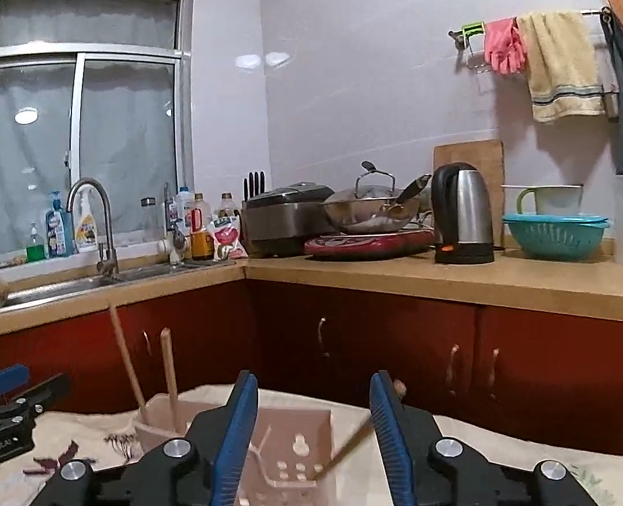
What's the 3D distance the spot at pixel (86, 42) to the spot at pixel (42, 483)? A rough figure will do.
76 in.

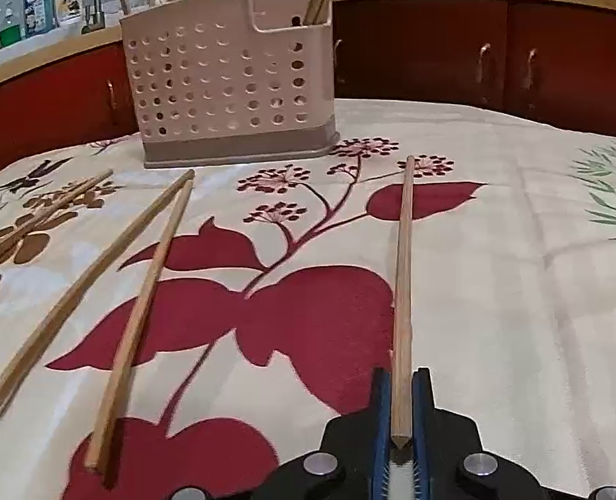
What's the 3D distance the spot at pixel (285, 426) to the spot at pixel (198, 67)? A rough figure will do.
11 in.

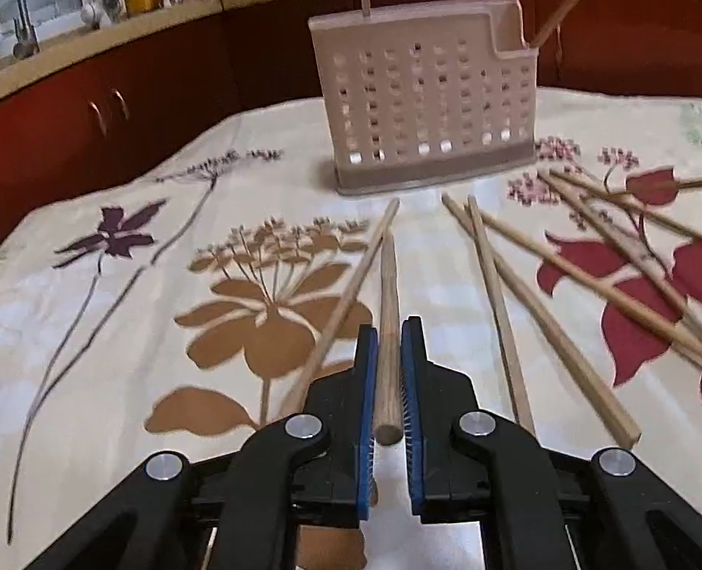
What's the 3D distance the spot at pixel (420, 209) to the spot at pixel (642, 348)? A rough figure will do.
8 in.

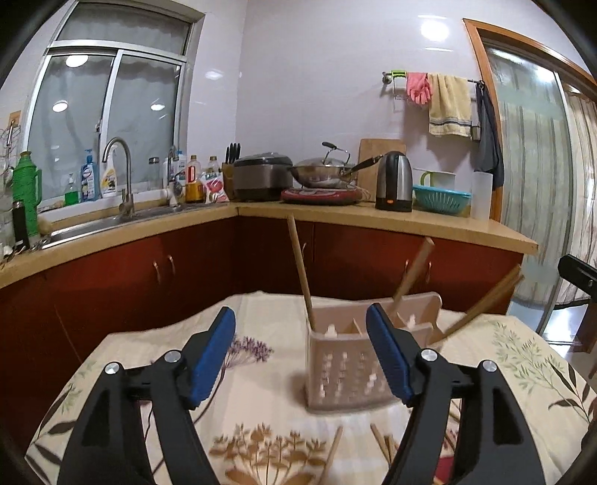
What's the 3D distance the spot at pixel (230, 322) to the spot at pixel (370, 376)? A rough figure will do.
8 in.

